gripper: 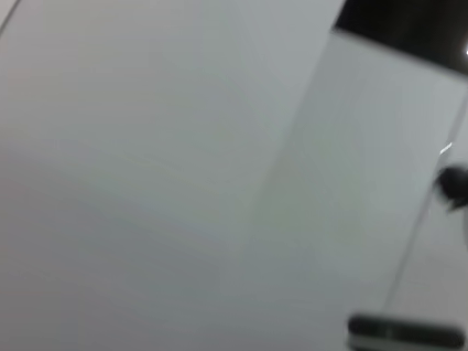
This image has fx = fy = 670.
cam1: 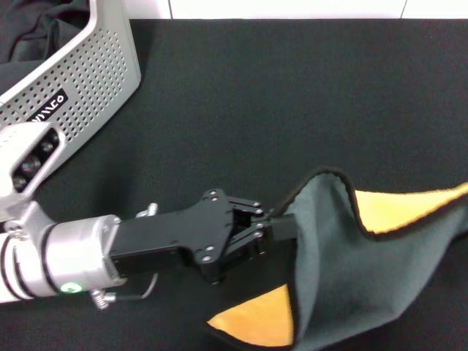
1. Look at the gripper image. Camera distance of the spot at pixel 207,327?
1.37 m.
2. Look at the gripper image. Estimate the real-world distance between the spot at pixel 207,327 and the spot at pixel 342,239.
0.35 m.
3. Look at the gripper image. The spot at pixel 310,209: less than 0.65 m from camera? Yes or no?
No.
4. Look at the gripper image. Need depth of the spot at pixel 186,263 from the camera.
0.83 m.
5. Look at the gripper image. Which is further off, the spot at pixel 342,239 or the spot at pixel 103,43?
The spot at pixel 342,239.
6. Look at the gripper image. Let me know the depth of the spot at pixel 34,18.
0.88 m.
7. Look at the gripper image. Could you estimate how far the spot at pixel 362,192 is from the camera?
1.49 m.
